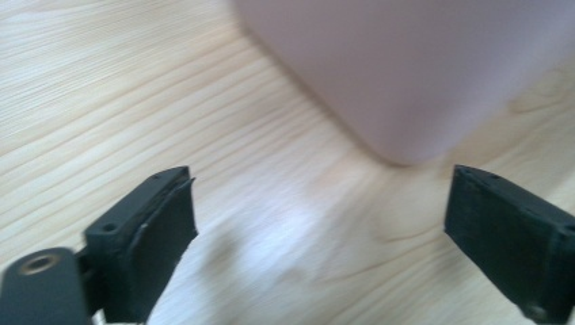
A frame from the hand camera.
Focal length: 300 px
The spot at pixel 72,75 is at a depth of 6.5 inches.
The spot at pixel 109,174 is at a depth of 5.5 inches.
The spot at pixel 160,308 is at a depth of 4.5 inches.
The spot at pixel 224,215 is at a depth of 5.1 inches.
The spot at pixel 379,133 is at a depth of 5.2 inches.
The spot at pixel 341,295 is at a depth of 4.5 inches.
